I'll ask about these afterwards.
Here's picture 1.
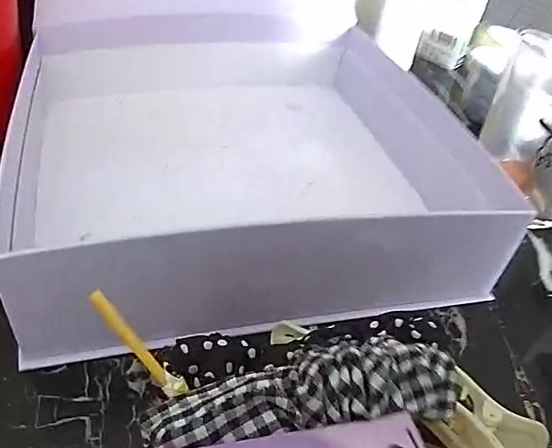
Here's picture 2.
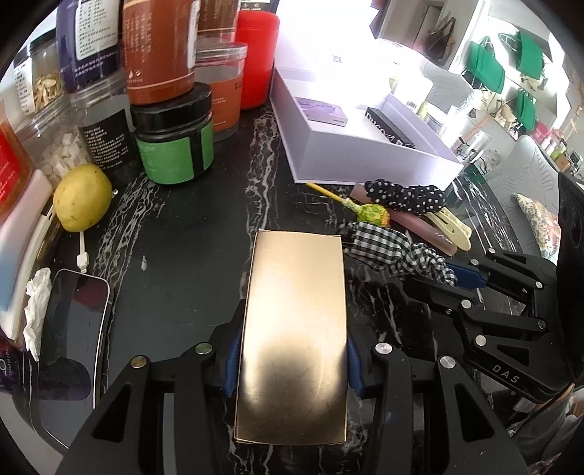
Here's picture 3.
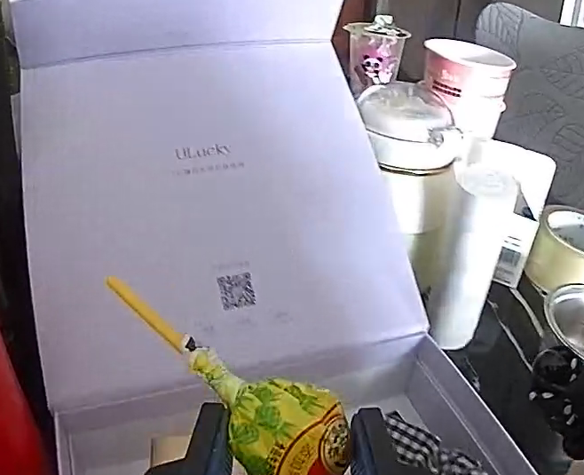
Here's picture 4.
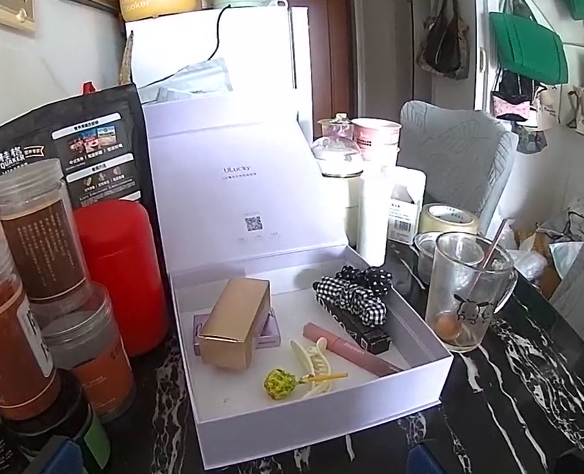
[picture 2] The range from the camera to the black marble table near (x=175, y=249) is fifteen centimetres.
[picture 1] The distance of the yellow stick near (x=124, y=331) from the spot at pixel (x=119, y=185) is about fourteen centimetres.
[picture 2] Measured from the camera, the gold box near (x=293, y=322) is nine centimetres away.
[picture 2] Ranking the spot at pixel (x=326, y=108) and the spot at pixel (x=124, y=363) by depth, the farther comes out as the spot at pixel (x=326, y=108).
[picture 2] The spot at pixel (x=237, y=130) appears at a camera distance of twenty-four centimetres.
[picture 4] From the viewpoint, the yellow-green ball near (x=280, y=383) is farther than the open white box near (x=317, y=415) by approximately four centimetres.
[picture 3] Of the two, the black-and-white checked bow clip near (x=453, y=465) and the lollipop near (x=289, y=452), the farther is the black-and-white checked bow clip.
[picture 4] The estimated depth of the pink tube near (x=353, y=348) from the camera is thirty-eight centimetres.
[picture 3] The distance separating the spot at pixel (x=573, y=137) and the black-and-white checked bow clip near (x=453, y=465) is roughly fifty-six centimetres.
